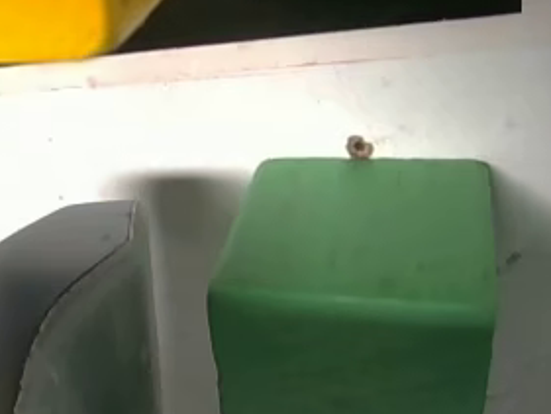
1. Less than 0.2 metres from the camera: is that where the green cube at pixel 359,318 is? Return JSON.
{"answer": true}
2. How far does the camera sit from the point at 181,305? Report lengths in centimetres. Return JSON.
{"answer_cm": 16.7}
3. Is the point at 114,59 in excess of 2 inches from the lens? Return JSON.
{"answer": true}
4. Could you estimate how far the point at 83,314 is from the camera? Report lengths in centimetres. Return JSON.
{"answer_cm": 9.4}
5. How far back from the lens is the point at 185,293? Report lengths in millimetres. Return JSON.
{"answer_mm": 165}
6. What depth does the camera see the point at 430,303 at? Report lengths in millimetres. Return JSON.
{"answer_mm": 109}
